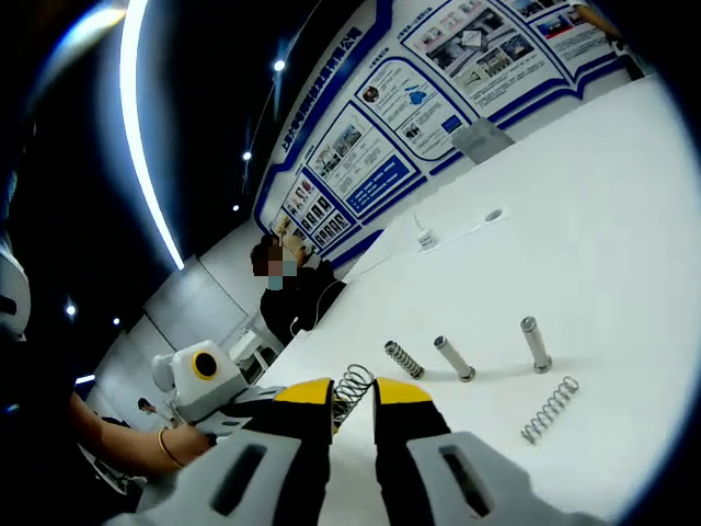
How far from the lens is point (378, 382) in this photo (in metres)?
0.100

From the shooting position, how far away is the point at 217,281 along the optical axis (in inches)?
161.90

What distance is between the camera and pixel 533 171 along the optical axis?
379 mm

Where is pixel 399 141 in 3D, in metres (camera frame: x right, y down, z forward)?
(0.447, -1.297, 2.026)

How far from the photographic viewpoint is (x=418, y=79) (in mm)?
1443

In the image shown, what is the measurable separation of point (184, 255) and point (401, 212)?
4.284 m

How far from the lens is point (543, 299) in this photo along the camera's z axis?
6.83 inches

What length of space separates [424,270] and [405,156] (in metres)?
2.060

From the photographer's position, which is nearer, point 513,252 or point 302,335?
point 513,252

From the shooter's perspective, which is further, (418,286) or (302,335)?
(302,335)

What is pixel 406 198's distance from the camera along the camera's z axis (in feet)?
8.137

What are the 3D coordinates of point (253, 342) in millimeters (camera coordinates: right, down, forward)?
(-910, 643, 1865)

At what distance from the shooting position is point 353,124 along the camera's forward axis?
2.121 m

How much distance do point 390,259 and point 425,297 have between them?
0.348 meters

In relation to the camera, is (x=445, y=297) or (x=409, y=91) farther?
(x=409, y=91)

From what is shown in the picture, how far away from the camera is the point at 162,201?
92.13 inches

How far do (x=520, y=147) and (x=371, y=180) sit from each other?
2.107 m
